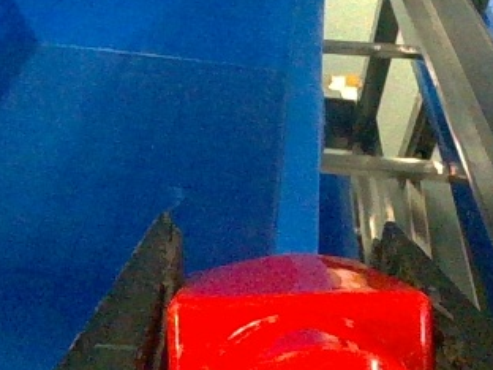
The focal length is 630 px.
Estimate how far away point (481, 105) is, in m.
0.619
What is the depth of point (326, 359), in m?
0.064
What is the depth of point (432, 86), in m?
0.718
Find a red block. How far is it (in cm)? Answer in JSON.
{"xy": [301, 354], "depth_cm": 6.5}
